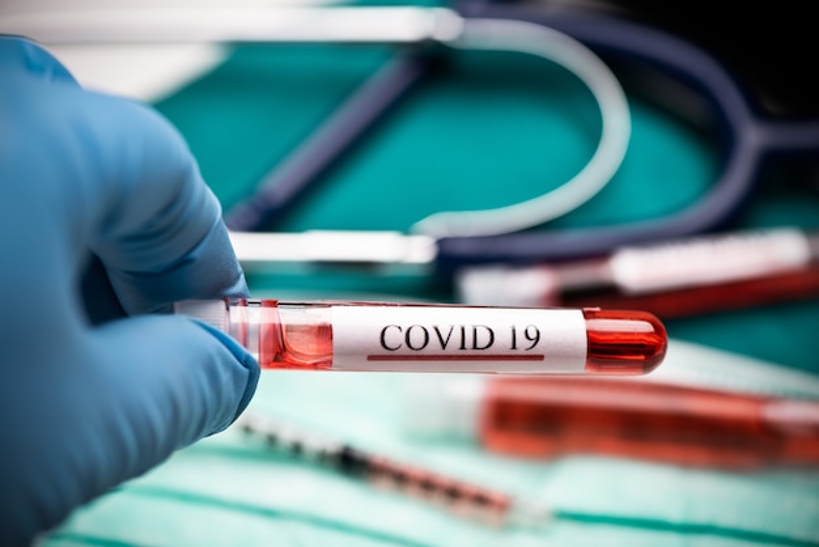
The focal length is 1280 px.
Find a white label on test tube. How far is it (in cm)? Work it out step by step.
Position in the image: (458, 340)
Edges: (332, 338), (586, 343)
Size in the image = sqrt((586 - 332)**2 + (343 - 338)**2) = 254 px
Real size ~ 4.1 cm
Distance = focal length * real size / size in the image = 1280 * 4.1 / 254 = 20.7 cm
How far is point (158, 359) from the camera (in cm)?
18.9
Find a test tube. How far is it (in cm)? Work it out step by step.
Position in the image: (437, 335)
Edges: (174, 308), (665, 347)
Size in the image = sqrt((665 - 174)**2 + (347 - 308)**2) = 493 px
Real size ~ 8.0 cm
Distance = focal length * real size / size in the image = 1280 * 8.0 / 493 = 20.8 cm
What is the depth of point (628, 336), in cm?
21.2
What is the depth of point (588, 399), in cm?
28.5
